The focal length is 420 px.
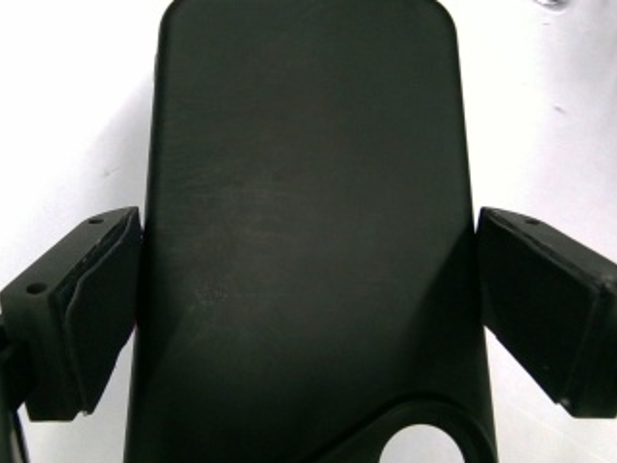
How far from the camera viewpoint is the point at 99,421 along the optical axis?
0.128 meters

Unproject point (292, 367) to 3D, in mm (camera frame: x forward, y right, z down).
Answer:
(81, -3, 26)

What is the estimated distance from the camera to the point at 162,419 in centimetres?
7.6

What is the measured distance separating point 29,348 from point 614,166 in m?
0.215

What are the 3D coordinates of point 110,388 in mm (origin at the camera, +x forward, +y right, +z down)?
(130, -64, 51)

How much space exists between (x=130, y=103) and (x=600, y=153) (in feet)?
0.631

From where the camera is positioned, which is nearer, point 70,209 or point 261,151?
point 261,151

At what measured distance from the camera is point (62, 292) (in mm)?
60

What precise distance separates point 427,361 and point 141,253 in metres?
0.062

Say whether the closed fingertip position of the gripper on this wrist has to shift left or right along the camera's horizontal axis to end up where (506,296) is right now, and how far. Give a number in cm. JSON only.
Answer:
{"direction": "right", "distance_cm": 3.7}

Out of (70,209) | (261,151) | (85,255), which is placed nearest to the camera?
(85,255)

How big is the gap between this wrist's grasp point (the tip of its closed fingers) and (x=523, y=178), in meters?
0.107

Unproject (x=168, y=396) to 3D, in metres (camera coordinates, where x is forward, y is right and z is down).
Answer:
(0.077, -0.026, 0.031)

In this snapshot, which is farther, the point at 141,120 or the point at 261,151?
the point at 141,120

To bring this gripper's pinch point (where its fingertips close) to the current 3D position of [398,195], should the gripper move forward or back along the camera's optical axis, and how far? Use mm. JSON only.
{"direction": "back", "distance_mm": 23}

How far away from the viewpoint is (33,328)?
0.195 feet

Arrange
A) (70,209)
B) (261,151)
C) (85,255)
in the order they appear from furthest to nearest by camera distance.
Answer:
(70,209) → (261,151) → (85,255)

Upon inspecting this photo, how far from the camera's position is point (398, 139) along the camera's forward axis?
0.304 ft

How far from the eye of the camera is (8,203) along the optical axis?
0.136m

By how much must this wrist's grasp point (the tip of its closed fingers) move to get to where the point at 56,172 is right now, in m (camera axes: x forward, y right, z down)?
(0.028, -0.091, -0.027)

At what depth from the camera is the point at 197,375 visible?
78 mm

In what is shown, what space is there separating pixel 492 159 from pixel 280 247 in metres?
0.123

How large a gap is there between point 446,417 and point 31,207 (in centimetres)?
14.1

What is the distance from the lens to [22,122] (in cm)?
14.2

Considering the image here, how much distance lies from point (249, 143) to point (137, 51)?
0.323 ft

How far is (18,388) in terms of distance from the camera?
0.060 metres

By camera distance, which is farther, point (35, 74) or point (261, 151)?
point (35, 74)
